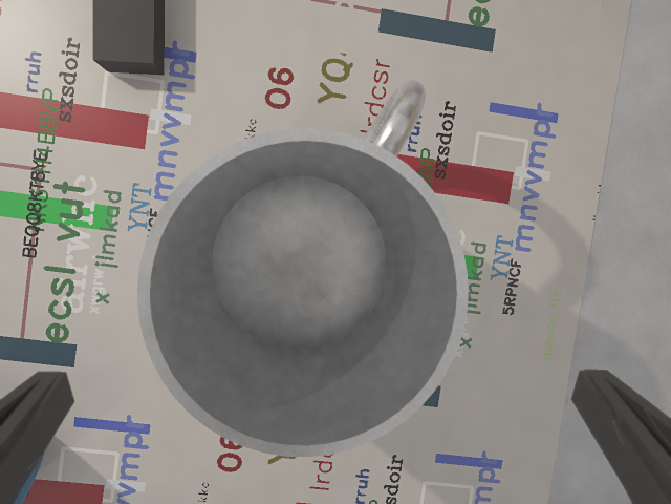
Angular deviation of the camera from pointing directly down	6°
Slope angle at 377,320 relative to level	89°
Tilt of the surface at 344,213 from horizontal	0°
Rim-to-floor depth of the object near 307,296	10.9 cm
